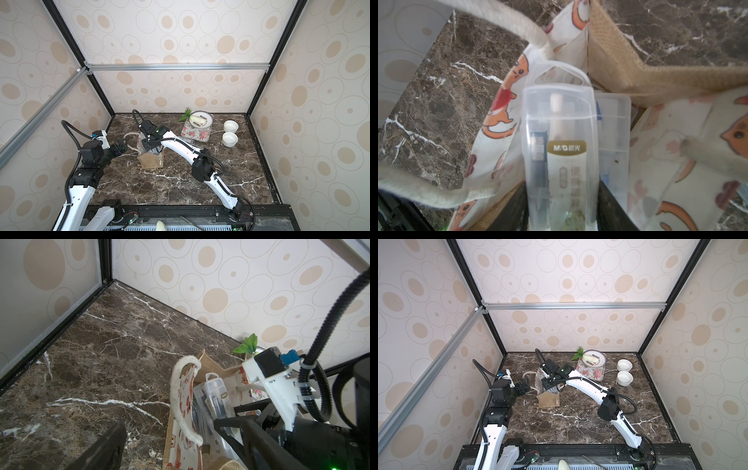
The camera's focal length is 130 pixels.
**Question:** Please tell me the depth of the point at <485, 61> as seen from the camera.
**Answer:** 267 mm

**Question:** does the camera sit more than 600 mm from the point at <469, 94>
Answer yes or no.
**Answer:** No

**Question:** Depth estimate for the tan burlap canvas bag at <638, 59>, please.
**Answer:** 80 mm

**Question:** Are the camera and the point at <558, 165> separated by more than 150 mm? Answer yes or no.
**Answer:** No

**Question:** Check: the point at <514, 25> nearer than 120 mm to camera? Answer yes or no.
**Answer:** Yes

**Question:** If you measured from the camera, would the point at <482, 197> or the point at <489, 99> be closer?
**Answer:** The point at <482, 197>

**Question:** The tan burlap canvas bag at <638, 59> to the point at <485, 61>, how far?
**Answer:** 287 mm

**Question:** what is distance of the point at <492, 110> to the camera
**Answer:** 96 mm

